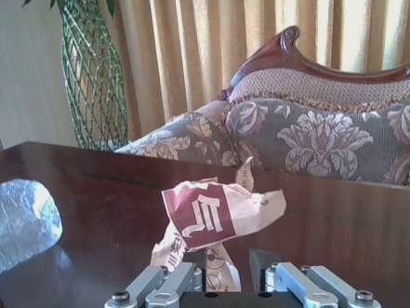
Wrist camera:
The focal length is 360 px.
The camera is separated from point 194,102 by 245.7 centimetres.
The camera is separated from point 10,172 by 50.7 centimetres.
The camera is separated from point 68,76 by 188.8 centimetres.
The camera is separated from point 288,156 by 131.9 centimetres.
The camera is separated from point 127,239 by 31.4 centimetres.
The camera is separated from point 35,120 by 257.1 centimetres.
